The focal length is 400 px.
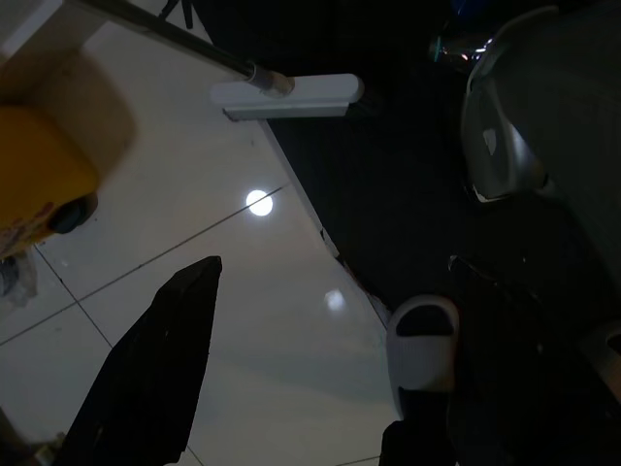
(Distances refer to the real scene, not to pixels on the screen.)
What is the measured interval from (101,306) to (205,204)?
1.097 ft

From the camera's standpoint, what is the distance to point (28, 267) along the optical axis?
2.599 feet

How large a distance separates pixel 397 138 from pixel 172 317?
51.7 centimetres

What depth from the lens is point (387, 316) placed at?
63.7 centimetres

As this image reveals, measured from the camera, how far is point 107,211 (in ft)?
2.355

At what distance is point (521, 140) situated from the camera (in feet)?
0.611

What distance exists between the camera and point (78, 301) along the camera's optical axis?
31.23 inches

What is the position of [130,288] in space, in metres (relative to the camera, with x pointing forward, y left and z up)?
(0.755, 0.354, -0.111)

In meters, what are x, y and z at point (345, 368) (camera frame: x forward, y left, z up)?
(0.680, -0.052, -0.237)

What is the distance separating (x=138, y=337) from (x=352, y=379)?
25.88 inches

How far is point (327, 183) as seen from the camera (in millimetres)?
598

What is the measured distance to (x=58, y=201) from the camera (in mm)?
644

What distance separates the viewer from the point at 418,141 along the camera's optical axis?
548 mm

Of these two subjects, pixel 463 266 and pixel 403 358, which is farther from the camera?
pixel 403 358

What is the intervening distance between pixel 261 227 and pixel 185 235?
0.475 ft

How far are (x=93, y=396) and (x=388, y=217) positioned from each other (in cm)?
54.3

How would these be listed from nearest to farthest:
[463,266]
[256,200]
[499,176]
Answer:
[463,266]
[499,176]
[256,200]

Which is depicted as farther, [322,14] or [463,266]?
[322,14]

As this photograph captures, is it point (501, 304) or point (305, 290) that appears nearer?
point (501, 304)

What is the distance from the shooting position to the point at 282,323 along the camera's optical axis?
0.685 meters

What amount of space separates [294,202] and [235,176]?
0.350ft

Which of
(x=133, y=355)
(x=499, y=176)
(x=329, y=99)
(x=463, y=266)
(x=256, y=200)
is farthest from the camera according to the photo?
(x=256, y=200)

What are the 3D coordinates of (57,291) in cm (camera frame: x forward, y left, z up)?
(79.4, 52.1, -12.4)
